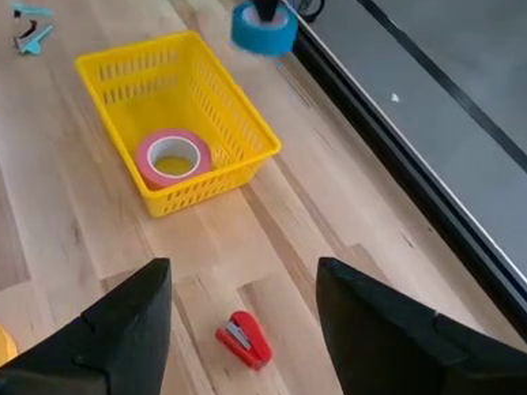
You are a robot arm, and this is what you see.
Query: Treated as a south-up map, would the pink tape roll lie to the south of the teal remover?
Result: no
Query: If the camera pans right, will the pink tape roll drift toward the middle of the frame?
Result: no
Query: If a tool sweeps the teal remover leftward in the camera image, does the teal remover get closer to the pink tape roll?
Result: no
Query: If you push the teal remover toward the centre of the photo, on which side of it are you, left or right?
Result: left
